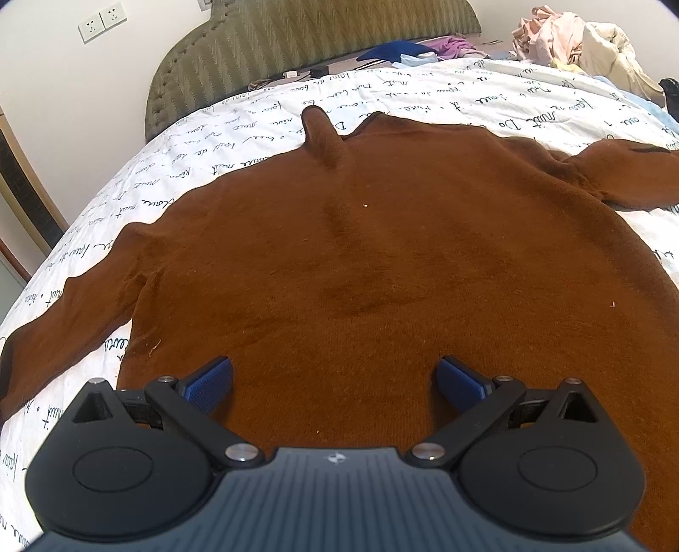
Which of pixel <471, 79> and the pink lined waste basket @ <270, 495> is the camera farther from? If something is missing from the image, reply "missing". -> missing
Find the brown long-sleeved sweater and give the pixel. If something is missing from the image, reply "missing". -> <361, 263>
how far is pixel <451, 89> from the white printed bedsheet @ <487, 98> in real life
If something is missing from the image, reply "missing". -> Roughly 7.2 cm
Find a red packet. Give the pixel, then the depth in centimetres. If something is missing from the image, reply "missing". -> missing
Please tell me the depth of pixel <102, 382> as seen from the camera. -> Roughly 8.0 cm
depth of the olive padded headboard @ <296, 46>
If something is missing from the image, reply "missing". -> Roughly 102.1 cm
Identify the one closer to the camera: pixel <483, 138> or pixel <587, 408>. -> Pixel <587, 408>
